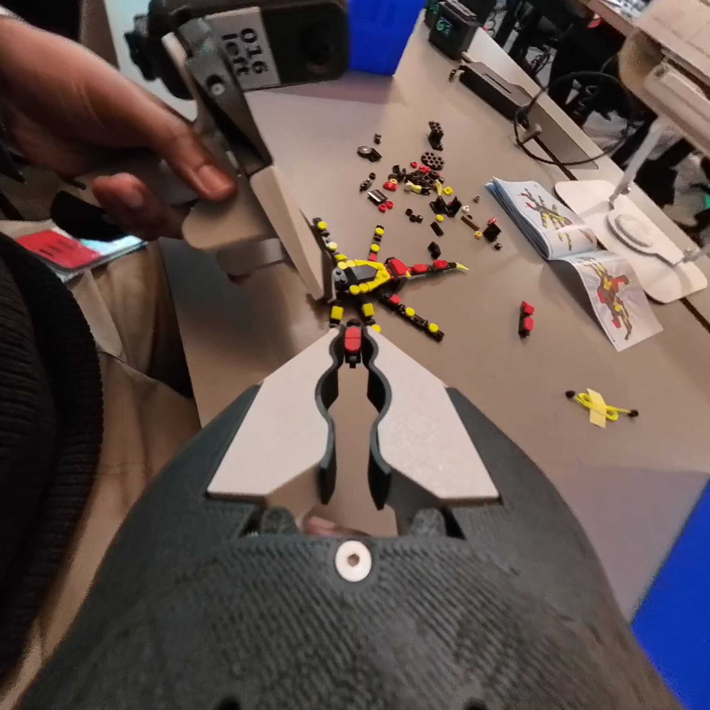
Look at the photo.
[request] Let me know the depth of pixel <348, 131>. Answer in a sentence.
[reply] The estimated depth of pixel <348, 131> from the camera is 365 mm.
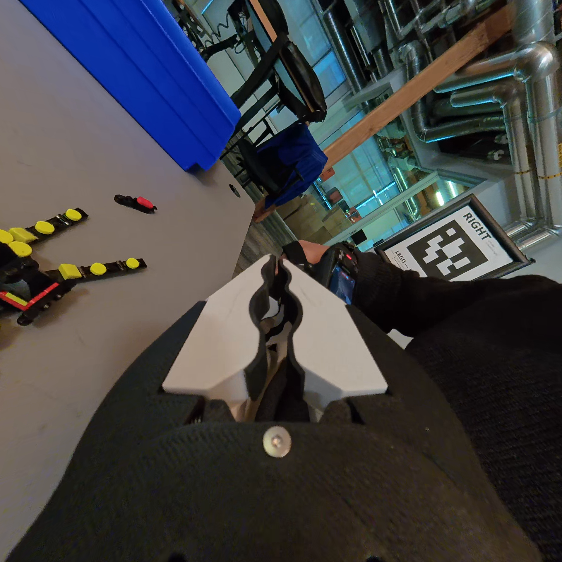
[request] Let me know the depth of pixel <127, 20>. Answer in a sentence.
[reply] The estimated depth of pixel <127, 20> from the camera is 253 mm.
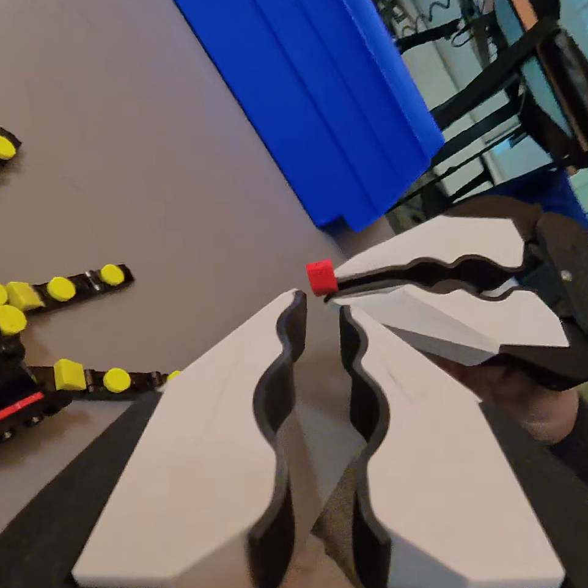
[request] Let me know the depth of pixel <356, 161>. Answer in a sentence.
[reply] The estimated depth of pixel <356, 161> from the camera is 369 mm.
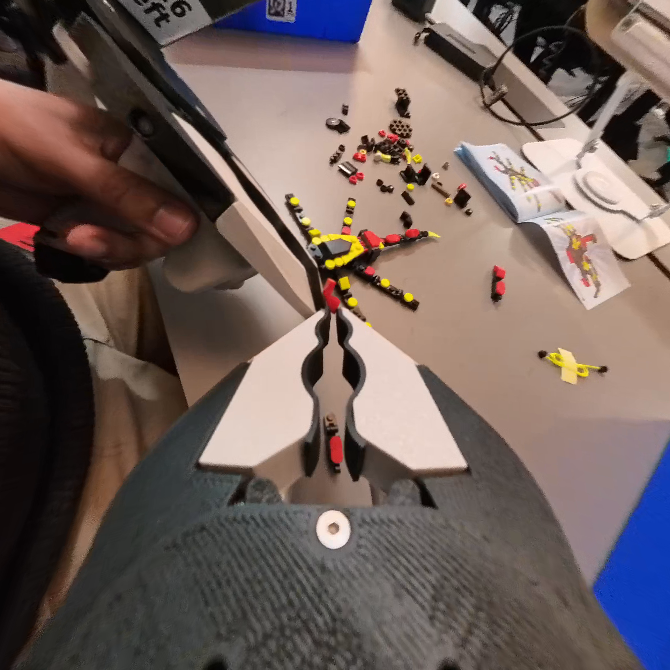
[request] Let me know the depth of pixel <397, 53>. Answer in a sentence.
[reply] The estimated depth of pixel <397, 53> from the camera is 457 mm.
